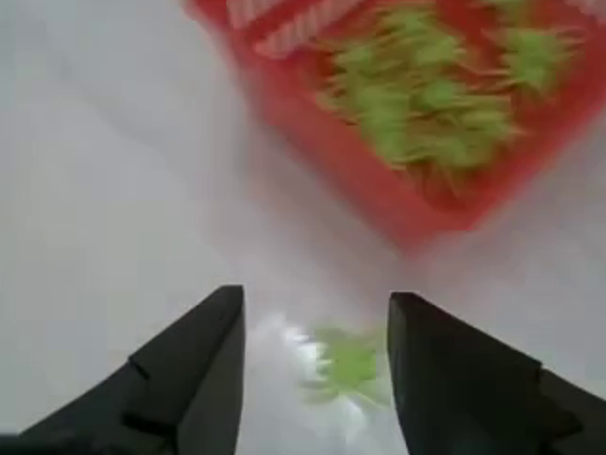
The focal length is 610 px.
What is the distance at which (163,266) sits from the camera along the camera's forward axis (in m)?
0.209

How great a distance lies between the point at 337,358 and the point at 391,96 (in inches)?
3.77

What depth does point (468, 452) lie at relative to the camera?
0.074 metres

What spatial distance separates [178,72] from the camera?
242mm

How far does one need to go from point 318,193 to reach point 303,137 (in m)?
0.021

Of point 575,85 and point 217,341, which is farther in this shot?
point 575,85

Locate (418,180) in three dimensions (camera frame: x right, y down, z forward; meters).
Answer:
(0.040, -0.016, 0.213)

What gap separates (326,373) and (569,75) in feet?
0.473

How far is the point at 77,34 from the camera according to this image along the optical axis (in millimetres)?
249

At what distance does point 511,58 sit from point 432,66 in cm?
3.0

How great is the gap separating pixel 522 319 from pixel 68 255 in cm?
15.6

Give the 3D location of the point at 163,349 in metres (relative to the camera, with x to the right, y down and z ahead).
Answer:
(-0.018, 0.016, 0.078)

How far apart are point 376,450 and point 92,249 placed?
11.6cm

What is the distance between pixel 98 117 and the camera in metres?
0.233

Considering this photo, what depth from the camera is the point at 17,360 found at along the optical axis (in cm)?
19.4

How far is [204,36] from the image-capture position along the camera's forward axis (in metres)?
0.249

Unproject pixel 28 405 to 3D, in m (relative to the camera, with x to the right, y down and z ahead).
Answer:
(-0.087, 0.056, 0.189)

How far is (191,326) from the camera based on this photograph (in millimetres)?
87

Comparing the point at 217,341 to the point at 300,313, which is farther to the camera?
the point at 300,313

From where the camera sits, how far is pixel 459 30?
239mm
